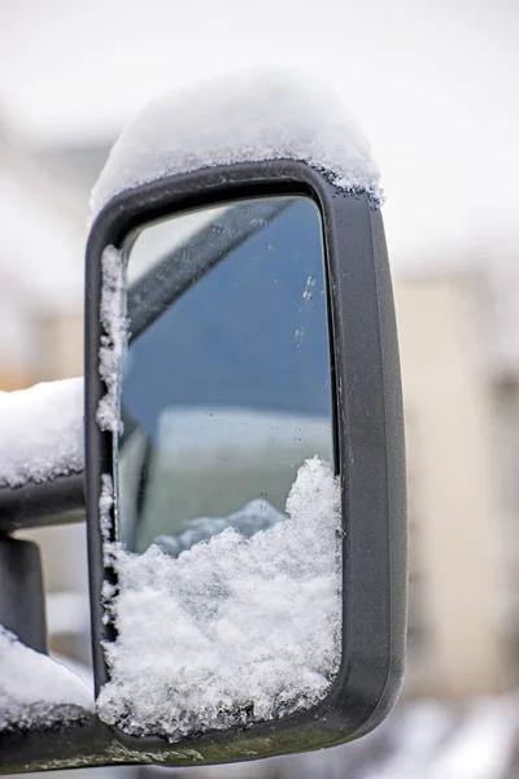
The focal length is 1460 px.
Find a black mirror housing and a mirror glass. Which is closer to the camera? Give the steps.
Black mirror housing: pixel (356, 451), depth ≈ 80.9 cm
Mirror glass: pixel (223, 473), depth ≈ 91.0 cm
Comparison: 80.9 < 91.0
Closer: black mirror housing
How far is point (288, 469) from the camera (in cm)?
86.7
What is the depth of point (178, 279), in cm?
95.5
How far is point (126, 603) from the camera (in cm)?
88.9
